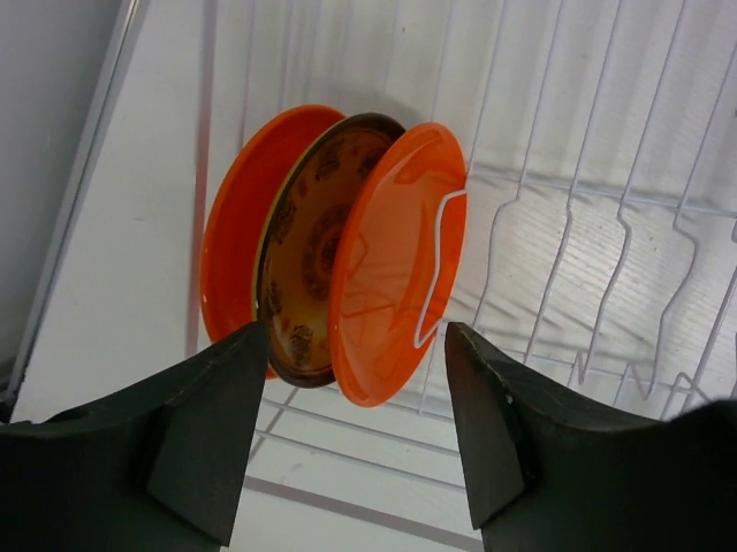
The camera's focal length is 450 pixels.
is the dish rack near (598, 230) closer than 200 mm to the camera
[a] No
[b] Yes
a

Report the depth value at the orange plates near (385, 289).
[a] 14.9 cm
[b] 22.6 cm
b

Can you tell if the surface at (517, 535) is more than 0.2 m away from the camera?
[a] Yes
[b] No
b

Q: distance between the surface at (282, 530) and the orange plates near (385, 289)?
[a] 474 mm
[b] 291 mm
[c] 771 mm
b

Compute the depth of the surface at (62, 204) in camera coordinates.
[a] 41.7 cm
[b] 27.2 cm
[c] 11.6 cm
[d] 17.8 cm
a

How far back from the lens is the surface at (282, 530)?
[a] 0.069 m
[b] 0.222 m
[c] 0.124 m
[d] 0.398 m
d

